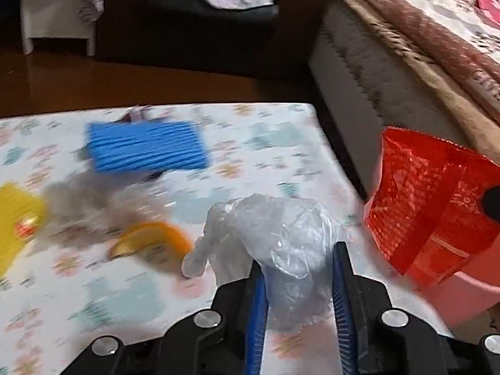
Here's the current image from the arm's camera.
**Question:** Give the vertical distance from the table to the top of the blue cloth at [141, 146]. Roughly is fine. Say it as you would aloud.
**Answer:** Seven centimetres

